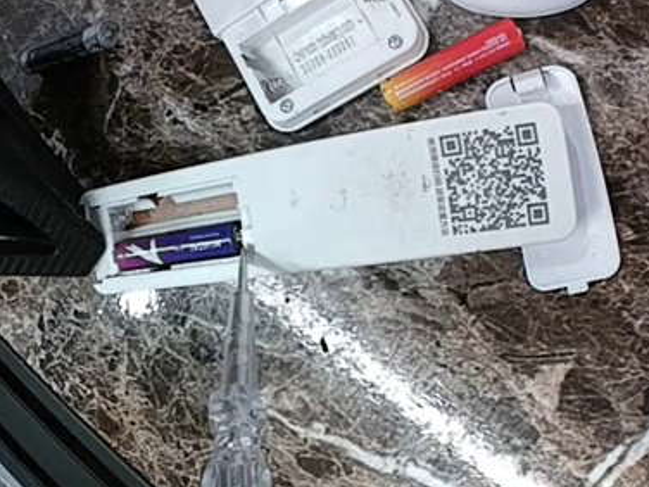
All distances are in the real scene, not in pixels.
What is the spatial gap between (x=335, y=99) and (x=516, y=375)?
0.316 feet

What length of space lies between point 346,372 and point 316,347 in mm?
12

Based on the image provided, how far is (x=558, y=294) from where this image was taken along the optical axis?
6.42 inches

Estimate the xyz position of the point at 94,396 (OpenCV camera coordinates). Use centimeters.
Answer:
(-8.9, 6.0, 21.3)

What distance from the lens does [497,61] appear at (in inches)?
6.12

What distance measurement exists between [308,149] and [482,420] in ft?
0.315

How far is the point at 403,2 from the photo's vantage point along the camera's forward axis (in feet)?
0.503

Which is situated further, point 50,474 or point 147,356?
point 50,474

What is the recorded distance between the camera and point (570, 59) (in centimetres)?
15.6

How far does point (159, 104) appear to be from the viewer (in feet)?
0.632

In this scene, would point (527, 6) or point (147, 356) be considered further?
point (147, 356)

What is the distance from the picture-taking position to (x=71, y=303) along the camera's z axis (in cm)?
21.2

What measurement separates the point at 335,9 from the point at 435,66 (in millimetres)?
33

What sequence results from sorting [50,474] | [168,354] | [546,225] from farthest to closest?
[50,474]
[168,354]
[546,225]

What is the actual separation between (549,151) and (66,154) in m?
0.167

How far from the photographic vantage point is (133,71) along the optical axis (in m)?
0.195

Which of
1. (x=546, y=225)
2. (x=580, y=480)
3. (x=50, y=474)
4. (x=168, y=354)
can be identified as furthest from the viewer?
(x=50, y=474)

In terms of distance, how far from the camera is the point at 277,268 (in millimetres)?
164

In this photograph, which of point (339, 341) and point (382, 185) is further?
point (339, 341)

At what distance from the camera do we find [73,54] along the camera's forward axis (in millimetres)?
192

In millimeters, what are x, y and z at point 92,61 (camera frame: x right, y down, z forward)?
(-84, -68, 199)

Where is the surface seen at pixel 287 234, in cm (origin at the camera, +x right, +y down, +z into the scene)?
(-1.0, -0.3, 16.1)

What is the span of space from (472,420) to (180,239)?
105 millimetres
